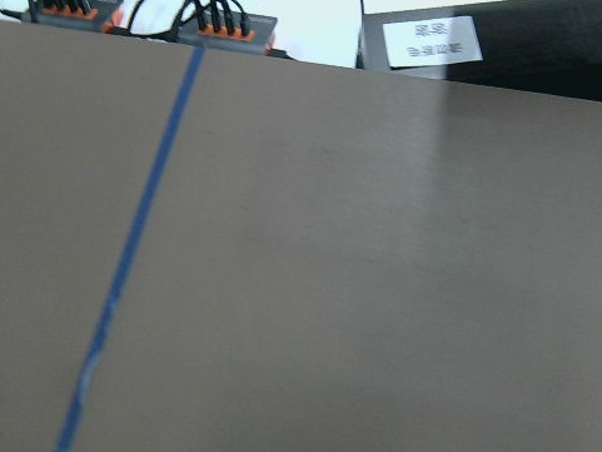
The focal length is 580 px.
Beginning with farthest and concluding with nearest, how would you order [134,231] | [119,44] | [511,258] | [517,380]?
[119,44]
[134,231]
[511,258]
[517,380]

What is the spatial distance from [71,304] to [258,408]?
15.3 cm

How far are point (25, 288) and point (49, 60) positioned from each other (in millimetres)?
202

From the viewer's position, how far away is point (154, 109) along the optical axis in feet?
1.54

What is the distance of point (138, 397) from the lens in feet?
1.28

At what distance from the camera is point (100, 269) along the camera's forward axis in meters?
0.42

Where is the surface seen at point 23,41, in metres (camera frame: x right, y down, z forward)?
(-0.244, -0.162, 0.504)

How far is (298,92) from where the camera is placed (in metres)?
0.46

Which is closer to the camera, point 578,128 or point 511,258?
point 511,258

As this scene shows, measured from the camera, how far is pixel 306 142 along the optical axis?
1.467ft

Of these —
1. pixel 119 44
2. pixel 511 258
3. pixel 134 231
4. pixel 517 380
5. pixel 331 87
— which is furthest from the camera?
pixel 119 44

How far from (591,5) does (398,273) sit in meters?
0.32

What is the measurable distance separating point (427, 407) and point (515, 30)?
338 millimetres

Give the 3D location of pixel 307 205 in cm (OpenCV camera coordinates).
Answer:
(0.5, -1.5, 42.9)

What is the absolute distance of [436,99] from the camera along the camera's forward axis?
1.481 ft

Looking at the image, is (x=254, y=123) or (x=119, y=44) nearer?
(x=254, y=123)

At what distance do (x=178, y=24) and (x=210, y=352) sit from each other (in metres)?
0.32

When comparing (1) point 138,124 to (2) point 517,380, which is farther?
(1) point 138,124

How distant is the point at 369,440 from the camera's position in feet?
1.21

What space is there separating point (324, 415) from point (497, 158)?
223 millimetres

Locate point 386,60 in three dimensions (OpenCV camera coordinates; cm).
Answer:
(7.5, -14.6, 50.6)

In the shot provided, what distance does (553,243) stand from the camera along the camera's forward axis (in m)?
0.40

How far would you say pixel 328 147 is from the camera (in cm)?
44.4
